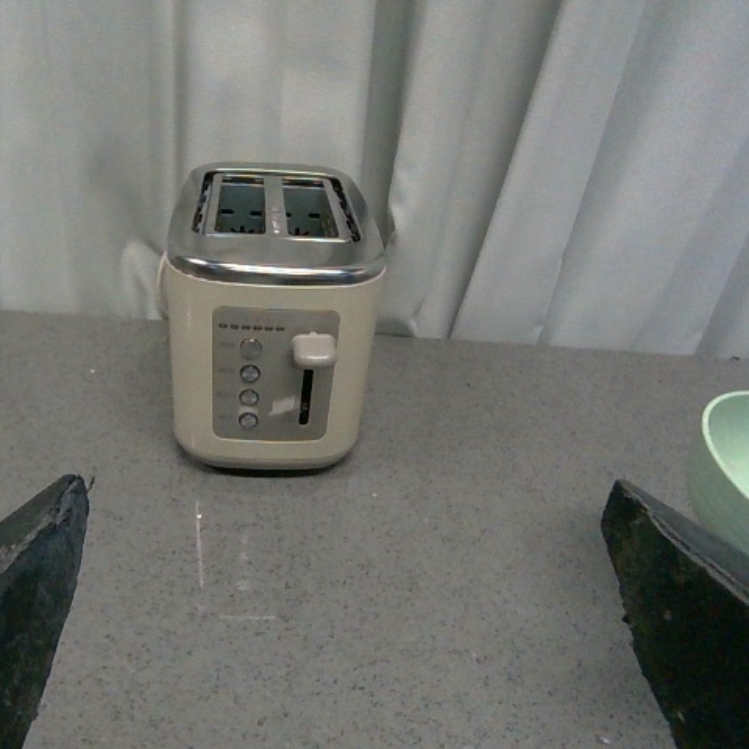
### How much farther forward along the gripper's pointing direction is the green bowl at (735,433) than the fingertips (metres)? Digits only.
0.237

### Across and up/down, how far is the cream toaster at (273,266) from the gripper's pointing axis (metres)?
0.015 left; 0.067 down

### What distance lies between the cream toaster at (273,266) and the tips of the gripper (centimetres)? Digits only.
30.9

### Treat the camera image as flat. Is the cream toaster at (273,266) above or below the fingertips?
above

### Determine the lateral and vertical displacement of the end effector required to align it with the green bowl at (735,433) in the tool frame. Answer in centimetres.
27.2 right; 15.1 down

